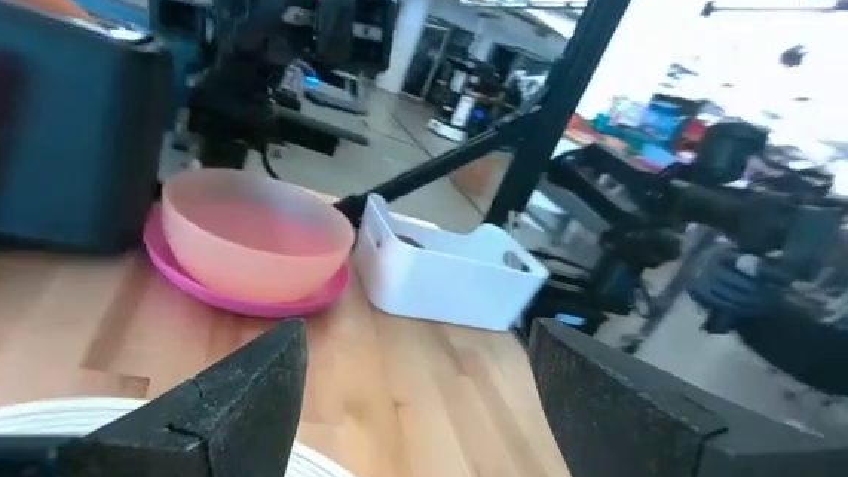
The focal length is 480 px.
The gripper backs away from the bowl at (x=239, y=257) by moving to the right.
The correct sideways move for the gripper to line up with the pink plate at (x=321, y=300) is to the left.
